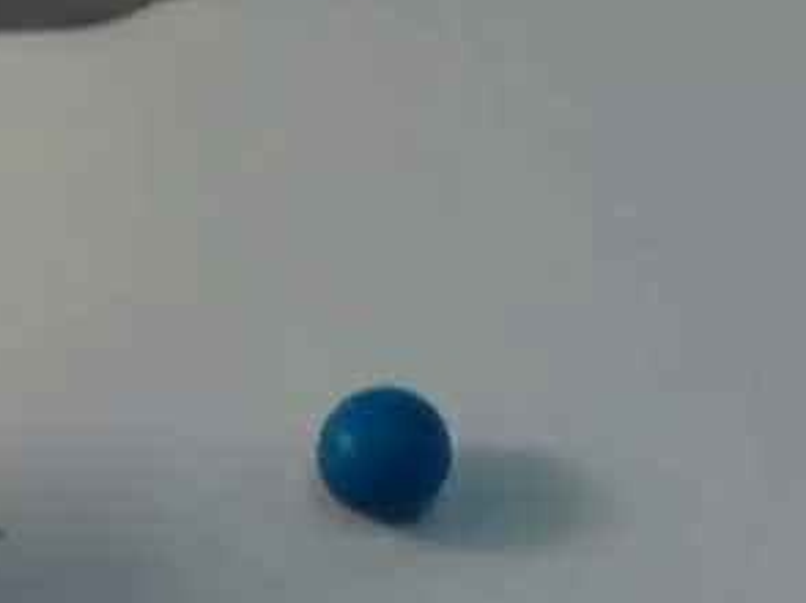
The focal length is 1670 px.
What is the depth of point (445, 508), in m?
0.55
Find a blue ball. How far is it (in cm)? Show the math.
Pixel: (385, 437)
Edge pixels: (325, 422), (443, 481)
Apparent span = sqrt((443 - 325)**2 + (481 - 422)**2) = 132 px
Actual span ~ 4.1 cm
Distance = focal length * actual span / apparent span = 1670 * 4.1 / 132 = 51.9 cm
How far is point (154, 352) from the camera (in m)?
0.60
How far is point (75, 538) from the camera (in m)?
0.55
